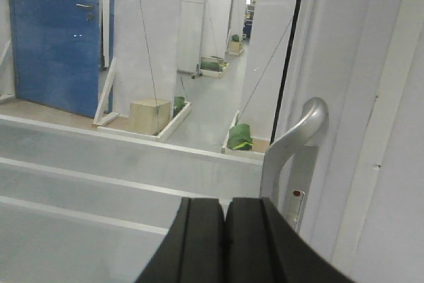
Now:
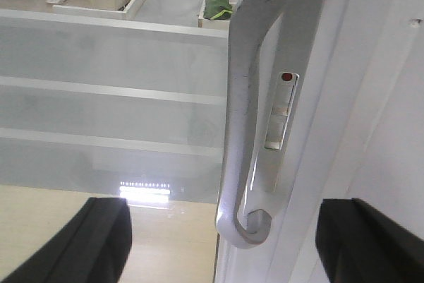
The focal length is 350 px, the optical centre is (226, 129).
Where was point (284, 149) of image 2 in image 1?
hidden
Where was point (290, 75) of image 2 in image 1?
[299, 192]
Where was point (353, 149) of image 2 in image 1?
[345, 253]
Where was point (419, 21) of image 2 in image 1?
[379, 166]
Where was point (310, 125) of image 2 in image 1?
[312, 231]
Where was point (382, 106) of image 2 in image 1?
[362, 221]
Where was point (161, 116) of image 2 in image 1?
hidden
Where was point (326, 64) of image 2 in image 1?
[322, 187]
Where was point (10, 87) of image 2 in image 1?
[109, 186]
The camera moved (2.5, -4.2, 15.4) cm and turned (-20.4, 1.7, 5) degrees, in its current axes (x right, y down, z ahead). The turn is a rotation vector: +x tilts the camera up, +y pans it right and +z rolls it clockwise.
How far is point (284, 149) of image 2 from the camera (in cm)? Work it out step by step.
Match in image 1: hidden, so can't triangulate
Estimated depth ≈ 34.4 cm
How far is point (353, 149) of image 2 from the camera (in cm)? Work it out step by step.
Match in image 1: (345, 253)
Lens distortion: small
Corrected for the turn = (345, 253) rotated by (20.4, -1.7, -5) degrees = (332, 114)
Shift in y = 114 - 149 = -35 px
Pixels from centre = 114 - 129 = -15 px
Depth = (focal length · move down - pixels from centre · move ahead) / shift = (350 · (-4.2) - (-15) · 15.4) / (-35) = (-1470 - (-231)) / (-35) = -1239 / (-35) = 35.4 cm
